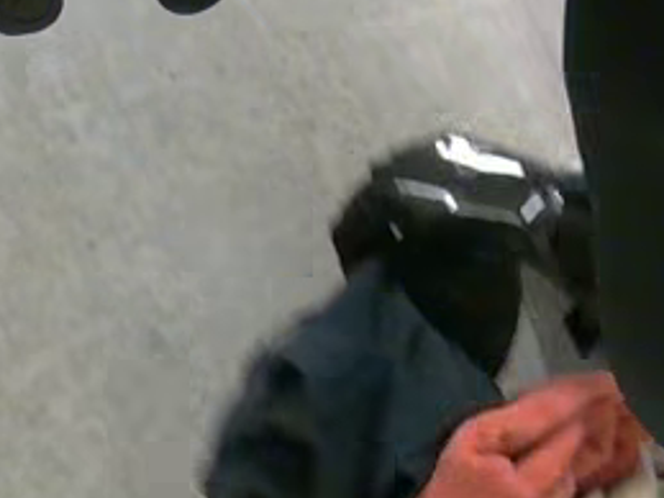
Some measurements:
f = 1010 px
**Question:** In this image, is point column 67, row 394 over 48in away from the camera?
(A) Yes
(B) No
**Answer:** (B)

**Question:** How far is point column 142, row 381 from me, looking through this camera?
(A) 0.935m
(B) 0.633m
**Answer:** (A)

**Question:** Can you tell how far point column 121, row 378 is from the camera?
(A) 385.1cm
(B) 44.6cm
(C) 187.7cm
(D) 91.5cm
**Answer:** (D)

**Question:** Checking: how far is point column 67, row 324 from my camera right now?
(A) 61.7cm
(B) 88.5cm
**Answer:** (B)

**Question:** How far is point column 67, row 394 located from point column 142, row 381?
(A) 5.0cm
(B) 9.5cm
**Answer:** (B)

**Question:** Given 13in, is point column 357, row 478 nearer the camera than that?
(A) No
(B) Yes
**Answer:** (A)

